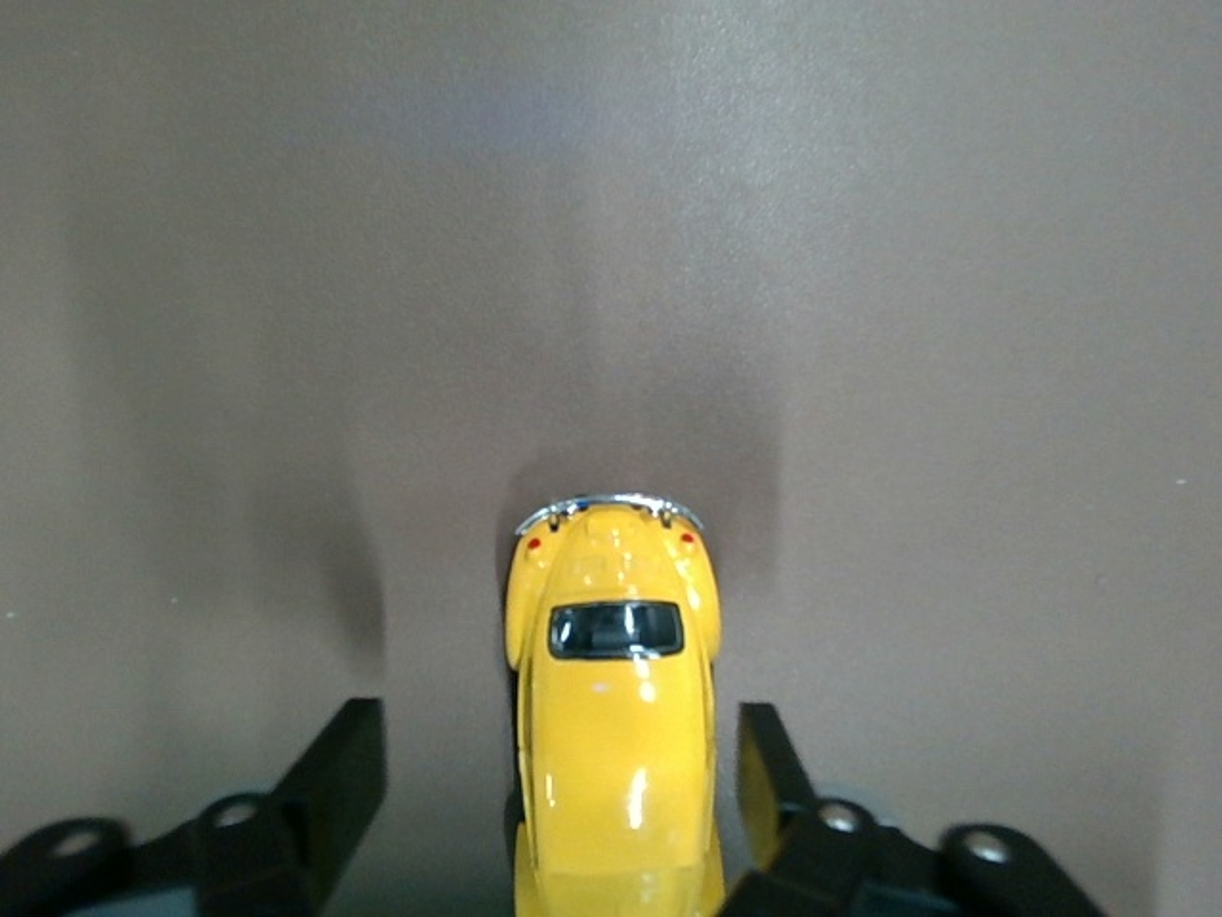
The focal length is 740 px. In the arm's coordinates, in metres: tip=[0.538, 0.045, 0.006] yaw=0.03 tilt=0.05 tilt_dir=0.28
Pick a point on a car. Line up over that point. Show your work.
Car: at (615, 726)
Going straight down, the gripper lands at: (566, 730)
Gap right in the image ≈ 0.010 m
Gap up in the image ≈ 0.010 m
Image right, in the arm's axes = (cos(yaw), sin(yaw)) = (cos(0.03), sin(0.03)) = (1.000, 0.030)
Image up, in the arm's axes = (-sin(yaw), cos(yaw)) = (-0.030, 1.000)
Move = gap right * image right + gap up * image up = 0.010 * (1.000, 0.030) + 0.010 * (-0.030, 1.000) = (0.010, 0.010) m
Goal = tip + move = (0.538, 0.045) + (0.010, 0.010) = (0.548, 0.055) m
Distance to move = sqrt(0.010^2 + 0.010^2) = 0.014 m
Lined up to begin with (within 0.02 m)? 0.014 < 0.02, so yes
